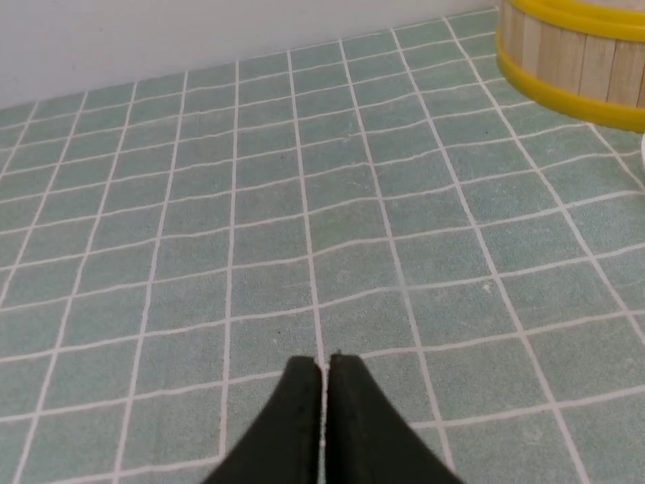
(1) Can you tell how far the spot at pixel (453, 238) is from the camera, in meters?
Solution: Roughly 0.341 m from the viewpoint.
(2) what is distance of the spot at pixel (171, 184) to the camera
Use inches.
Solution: Maybe 16.9 in.
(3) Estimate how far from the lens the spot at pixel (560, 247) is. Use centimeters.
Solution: That's 32.3 cm.
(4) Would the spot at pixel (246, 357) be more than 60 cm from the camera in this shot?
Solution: No.
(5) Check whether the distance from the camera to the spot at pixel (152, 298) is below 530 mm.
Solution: Yes.
